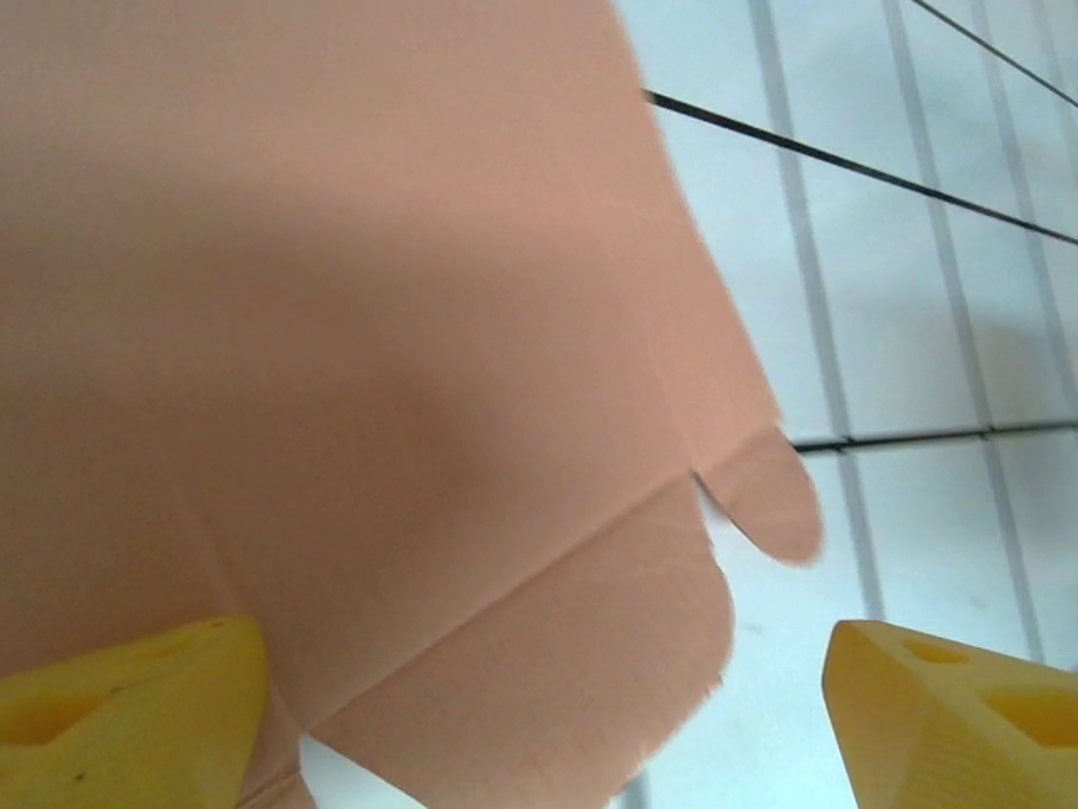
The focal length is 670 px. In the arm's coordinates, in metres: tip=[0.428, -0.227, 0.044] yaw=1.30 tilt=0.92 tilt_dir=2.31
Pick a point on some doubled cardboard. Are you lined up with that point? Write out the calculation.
Doubled cardboard: at (379, 363)
Where the gripper would land if lowered vertically: (444, 639)
Gap right in the picture ≈ -0.016 m
Gap up in the picture ≈ 0.049 m
Picture right, in the arm's axes = (cos(yaw), sin(yaw)) = (cos(1.30), sin(1.30)) = (0.267, 0.964)
Picture up, in the arm's axes = (-sin(yaw), cos(yaw)) = (-0.964, 0.267)
Move = gap right · picture right + gap up · picture up = -0.016 · (0.267, 0.964) + 0.049 · (-0.964, 0.267) = (-0.052, -0.002) m
Goal = tip + move = (0.428, -0.227) + (-0.052, -0.002) = (0.376, -0.229) m
Distance to move = √((-0.052)² + (-0.002)²) = 0.052 m
Lined up (within 0.02 m)? 0.052 ≥ 0.02, so no
